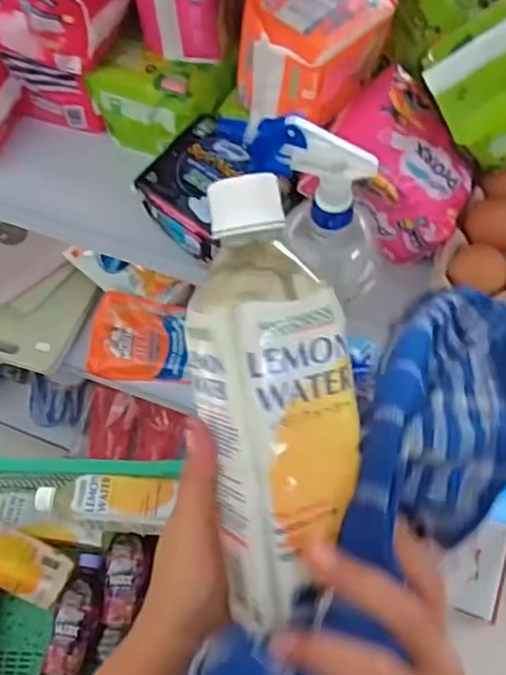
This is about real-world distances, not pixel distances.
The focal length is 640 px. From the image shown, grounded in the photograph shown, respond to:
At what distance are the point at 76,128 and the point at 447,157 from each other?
36.7 centimetres

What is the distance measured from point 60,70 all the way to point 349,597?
0.518 meters

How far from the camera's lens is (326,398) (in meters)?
0.265

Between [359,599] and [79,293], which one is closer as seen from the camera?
[359,599]

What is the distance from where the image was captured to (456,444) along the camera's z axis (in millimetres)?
283

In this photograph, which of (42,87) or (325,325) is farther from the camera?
(42,87)

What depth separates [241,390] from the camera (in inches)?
9.93

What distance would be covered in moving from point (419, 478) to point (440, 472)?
0.45 inches

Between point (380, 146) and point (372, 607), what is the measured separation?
0.338m

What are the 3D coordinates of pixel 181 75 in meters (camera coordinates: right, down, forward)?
(-0.063, -0.230, 0.569)

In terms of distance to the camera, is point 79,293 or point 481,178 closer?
point 481,178

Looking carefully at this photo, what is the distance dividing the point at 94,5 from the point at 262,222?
36.4 cm

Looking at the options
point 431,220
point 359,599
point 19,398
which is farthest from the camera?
point 19,398

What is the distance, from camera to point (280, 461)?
0.255 m

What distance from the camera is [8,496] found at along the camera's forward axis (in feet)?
2.742

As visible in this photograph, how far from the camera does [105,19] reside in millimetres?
545

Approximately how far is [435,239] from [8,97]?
42.2 cm

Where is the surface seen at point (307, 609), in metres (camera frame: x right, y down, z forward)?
(0.022, 0.112, 0.258)

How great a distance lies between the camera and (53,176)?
2.175 feet

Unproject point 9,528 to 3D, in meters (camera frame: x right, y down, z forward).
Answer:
(-0.302, 0.237, 0.781)

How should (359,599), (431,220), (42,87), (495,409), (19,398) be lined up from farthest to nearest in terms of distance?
(19,398) → (42,87) → (431,220) → (495,409) → (359,599)

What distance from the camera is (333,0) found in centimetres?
46.9

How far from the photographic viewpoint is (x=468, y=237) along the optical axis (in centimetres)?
50.1
